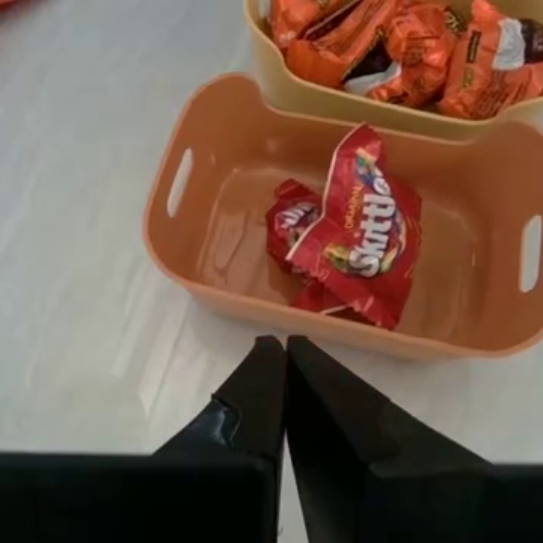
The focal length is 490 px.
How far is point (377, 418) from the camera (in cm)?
6.7
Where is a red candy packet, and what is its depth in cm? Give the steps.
Position in the image: (355, 251)
Edges: (323, 202), (419, 247)
Size in pixels = sqrt((419 - 323)^2 + (247 - 202)^2) = 106 px
Real size: about 4.6 cm
Distance from the camera = focal length * real size / size in pixels = 490 * 4.6 / 106 = 21.3 cm
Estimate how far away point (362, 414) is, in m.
0.069
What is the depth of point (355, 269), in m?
0.201
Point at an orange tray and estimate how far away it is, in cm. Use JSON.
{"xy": [487, 181], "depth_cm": 22.0}
